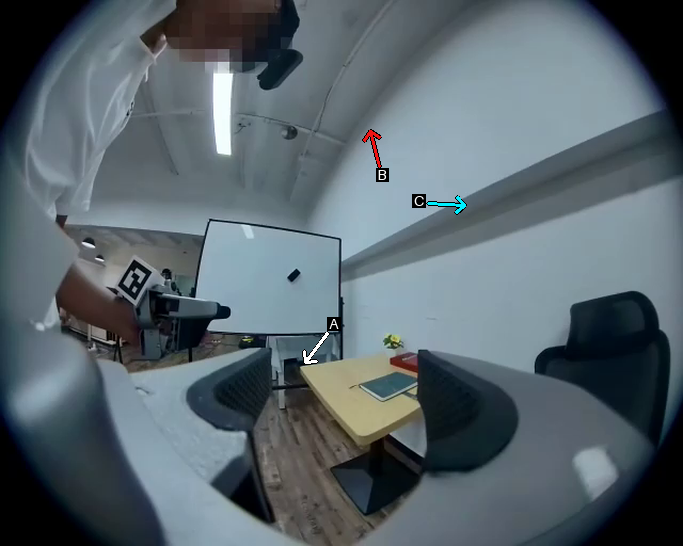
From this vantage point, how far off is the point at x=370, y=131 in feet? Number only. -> 4
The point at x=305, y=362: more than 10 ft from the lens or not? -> no
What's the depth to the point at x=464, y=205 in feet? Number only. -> 2
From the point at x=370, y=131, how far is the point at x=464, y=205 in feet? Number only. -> 4
